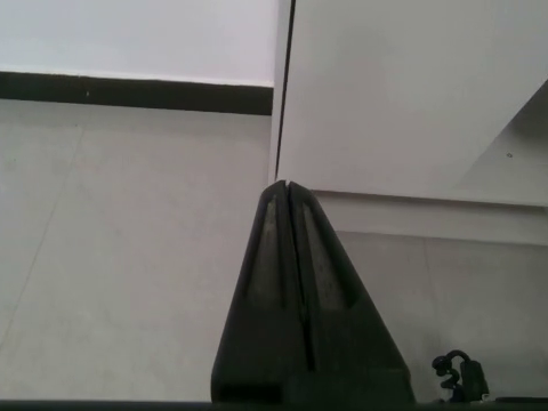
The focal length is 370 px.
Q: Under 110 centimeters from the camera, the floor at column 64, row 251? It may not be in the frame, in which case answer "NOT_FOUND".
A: yes
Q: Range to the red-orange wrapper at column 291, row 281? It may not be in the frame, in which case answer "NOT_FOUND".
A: NOT_FOUND
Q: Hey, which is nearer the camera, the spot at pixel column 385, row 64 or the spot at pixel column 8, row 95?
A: the spot at pixel column 385, row 64
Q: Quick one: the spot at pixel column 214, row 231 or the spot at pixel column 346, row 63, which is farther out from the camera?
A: the spot at pixel column 214, row 231
